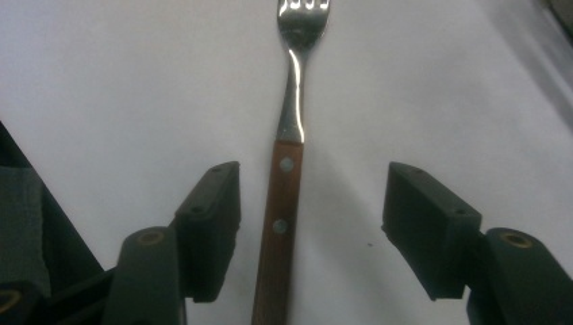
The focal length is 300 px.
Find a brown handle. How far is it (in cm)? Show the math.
Pixel: (275, 260)
Endpoints: (262, 232), (293, 235)
Apparent size = √((293 - 262)² + (235 - 232)²) = 31 px
True size ≈ 1.4 cm
Depth = focal length · true size / apparent size = 300 · 1.4 / 31 = 13.5 cm
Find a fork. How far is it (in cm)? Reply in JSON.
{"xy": [303, 14], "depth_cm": 13.8}
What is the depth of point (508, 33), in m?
0.138
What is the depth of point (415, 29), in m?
0.139
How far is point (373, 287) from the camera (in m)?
0.139
